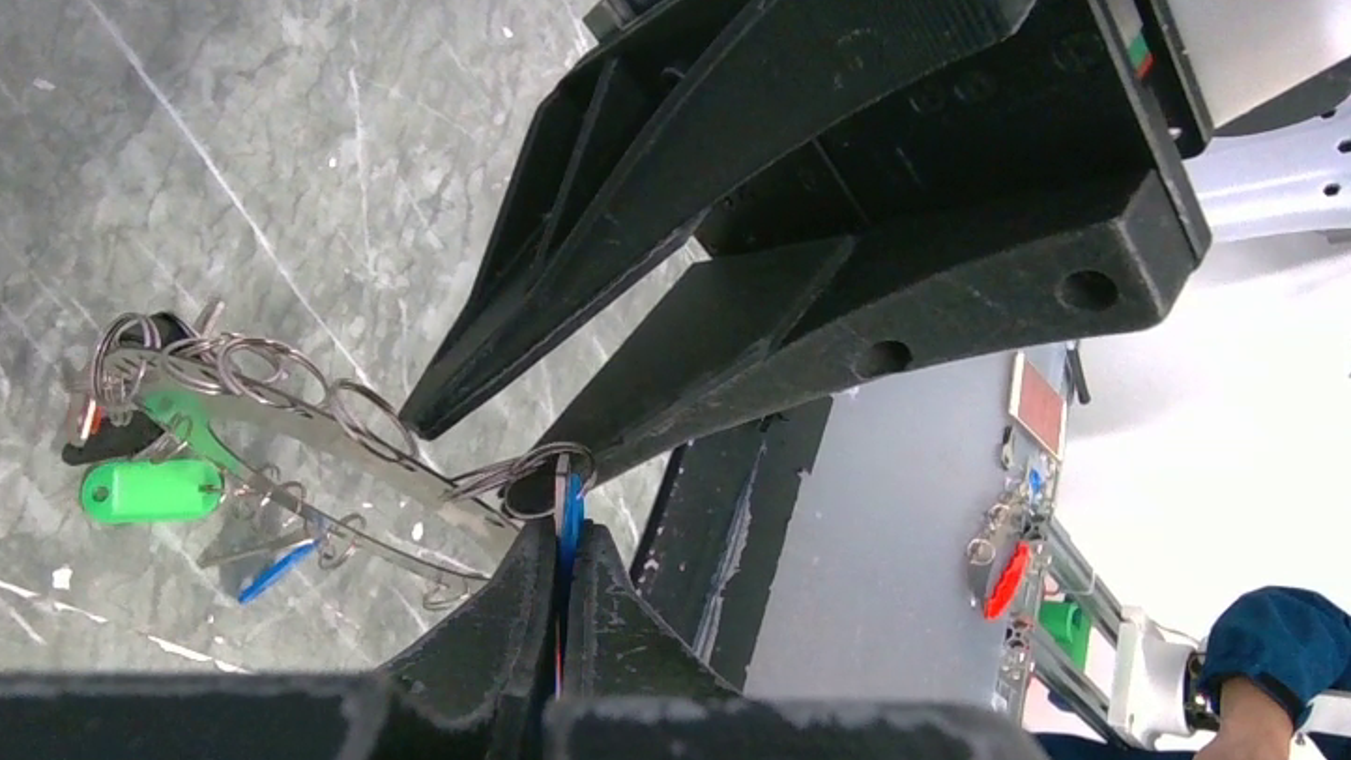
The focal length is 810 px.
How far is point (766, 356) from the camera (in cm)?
14.0
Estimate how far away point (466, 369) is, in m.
0.145
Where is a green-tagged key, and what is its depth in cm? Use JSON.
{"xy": [150, 487], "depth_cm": 29.1}
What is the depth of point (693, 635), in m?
0.503
